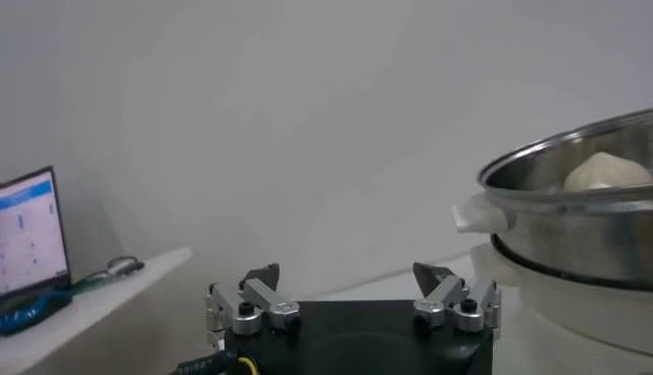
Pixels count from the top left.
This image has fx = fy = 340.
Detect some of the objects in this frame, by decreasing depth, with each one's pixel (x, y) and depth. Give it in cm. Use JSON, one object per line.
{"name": "laptop", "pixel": [34, 262], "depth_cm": 69.1}
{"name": "white steamed bun", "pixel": [602, 169], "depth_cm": 35.7}
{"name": "metal steamer pot", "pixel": [603, 237], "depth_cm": 23.0}

